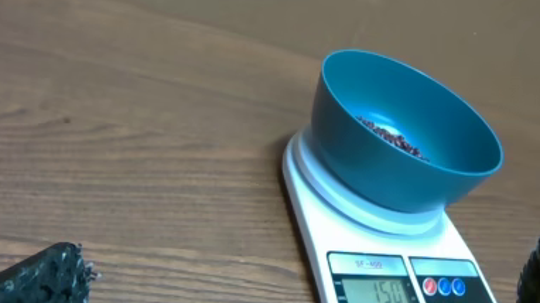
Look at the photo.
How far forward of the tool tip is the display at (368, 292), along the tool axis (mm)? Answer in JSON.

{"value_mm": 152}

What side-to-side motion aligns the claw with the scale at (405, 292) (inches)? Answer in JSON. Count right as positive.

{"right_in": 2.6}

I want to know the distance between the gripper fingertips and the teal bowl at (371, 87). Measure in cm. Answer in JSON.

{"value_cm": 37.2}

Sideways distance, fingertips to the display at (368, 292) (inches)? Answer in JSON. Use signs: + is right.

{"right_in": 1.5}

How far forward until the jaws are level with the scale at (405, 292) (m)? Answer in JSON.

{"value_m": 0.162}

